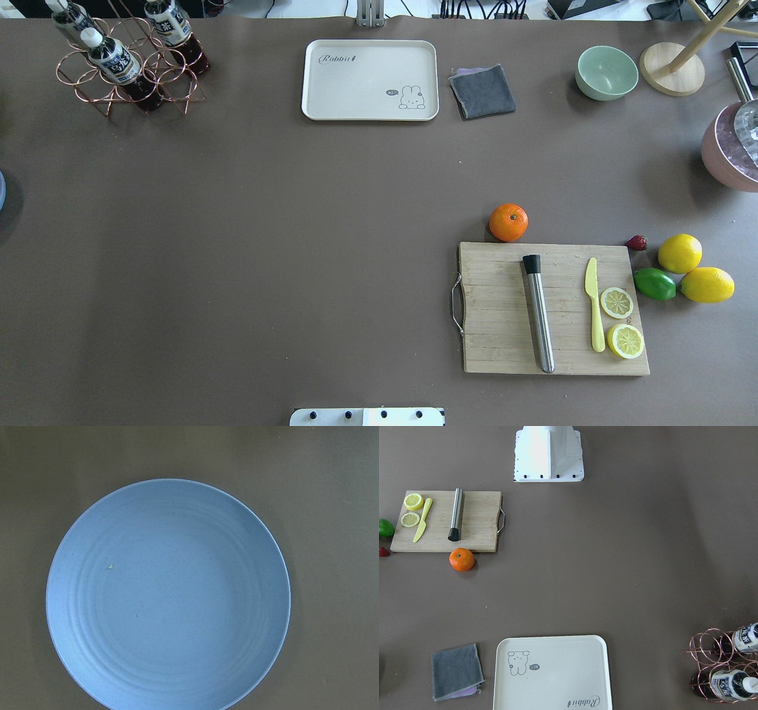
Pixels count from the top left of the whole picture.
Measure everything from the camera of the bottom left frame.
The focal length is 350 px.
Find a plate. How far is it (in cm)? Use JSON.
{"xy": [169, 599], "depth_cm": 34.8}
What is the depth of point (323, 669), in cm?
35.7
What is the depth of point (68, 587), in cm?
33.2
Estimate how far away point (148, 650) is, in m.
0.341
